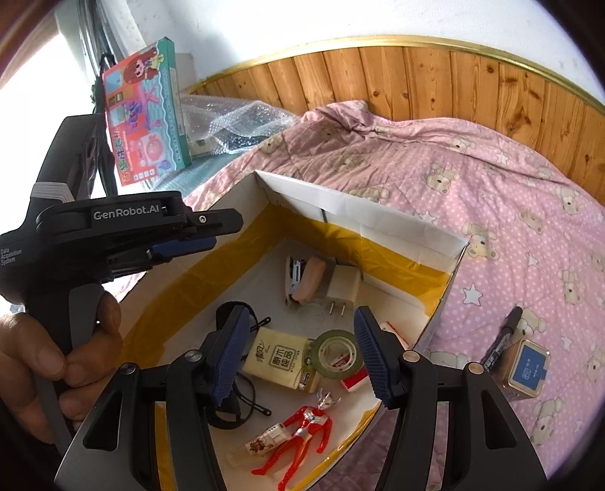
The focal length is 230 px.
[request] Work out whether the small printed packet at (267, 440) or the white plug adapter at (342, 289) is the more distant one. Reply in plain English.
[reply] the white plug adapter
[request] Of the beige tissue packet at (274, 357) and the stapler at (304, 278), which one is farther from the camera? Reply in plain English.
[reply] It would be the stapler.
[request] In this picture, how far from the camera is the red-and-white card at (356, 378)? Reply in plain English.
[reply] It's 18.4 centimetres away.
